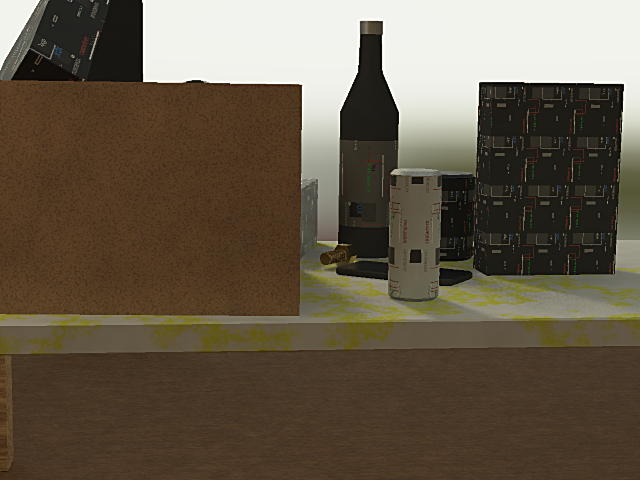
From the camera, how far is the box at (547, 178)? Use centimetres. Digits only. 134
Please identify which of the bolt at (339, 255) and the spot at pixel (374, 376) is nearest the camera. bolt at (339, 255)
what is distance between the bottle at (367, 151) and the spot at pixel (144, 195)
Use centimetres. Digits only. 44
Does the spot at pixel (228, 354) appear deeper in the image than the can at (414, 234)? yes
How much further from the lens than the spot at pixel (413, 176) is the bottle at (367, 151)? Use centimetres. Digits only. 29
